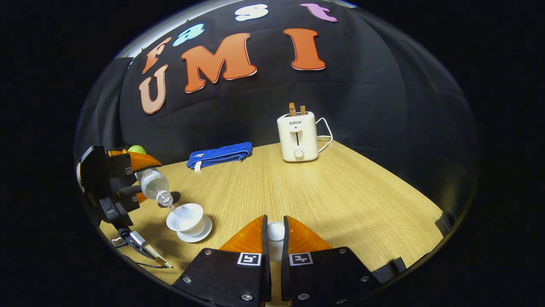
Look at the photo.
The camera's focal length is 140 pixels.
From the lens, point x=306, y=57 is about 44 centimetres away.
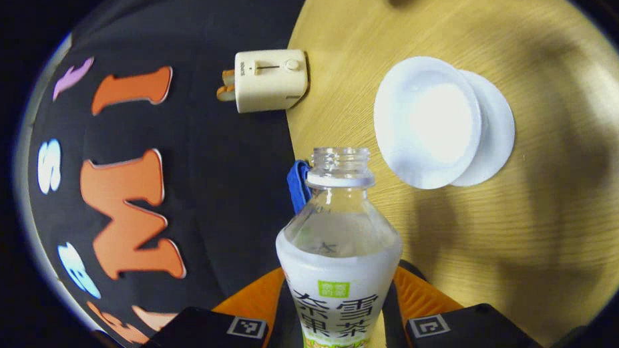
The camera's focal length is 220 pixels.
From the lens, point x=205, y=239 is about 49 centimetres away.
